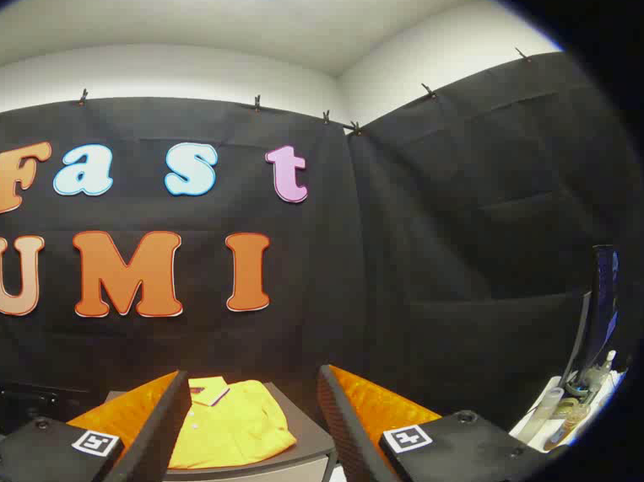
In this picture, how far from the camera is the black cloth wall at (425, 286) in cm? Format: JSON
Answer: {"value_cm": 106.1}
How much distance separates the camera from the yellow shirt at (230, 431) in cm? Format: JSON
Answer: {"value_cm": 31.9}
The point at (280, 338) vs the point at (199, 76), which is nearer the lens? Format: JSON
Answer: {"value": "point at (280, 338)"}
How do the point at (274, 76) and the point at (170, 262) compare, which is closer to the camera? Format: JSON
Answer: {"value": "point at (170, 262)"}
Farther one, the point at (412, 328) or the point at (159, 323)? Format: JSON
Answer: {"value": "point at (412, 328)"}
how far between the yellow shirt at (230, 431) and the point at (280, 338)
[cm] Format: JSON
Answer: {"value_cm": 68.8}
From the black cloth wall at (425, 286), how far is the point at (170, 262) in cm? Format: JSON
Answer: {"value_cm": 98.9}
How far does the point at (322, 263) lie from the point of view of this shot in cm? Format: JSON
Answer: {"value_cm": 117.6}
